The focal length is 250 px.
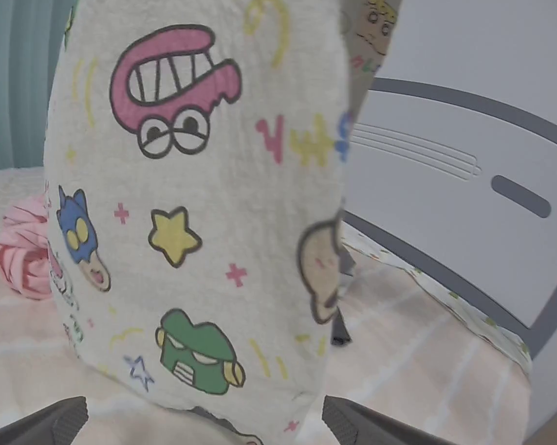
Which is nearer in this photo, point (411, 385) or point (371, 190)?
point (411, 385)

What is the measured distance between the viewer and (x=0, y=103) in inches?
26.74

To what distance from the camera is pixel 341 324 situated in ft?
0.969

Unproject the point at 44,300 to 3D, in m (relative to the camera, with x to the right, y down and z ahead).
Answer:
(-0.254, 0.077, 0.188)

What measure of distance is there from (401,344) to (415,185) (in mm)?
502

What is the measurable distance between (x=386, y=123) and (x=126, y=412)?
0.866 m

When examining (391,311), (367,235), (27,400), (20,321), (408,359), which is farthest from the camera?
(367,235)

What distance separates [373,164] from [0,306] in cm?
89.7

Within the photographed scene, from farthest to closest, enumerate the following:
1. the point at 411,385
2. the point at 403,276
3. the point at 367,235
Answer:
the point at 367,235
the point at 403,276
the point at 411,385

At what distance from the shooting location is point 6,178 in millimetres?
542

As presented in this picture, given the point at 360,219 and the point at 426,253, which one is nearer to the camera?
the point at 426,253

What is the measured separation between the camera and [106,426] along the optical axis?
0.355ft

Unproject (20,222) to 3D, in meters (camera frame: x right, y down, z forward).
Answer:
(-0.342, -0.019, 0.229)

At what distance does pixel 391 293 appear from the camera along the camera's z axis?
0.443 meters

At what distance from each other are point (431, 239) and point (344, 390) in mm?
568

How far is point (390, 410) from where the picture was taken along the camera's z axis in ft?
0.672

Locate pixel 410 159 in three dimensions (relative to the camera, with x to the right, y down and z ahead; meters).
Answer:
(0.367, -0.181, 0.699)

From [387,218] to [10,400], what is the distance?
2.800 ft

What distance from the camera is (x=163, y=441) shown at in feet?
0.385

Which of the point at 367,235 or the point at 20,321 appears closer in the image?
the point at 20,321

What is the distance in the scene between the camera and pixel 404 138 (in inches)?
27.85

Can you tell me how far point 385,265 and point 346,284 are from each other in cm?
22.8

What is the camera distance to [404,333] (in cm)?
33.8
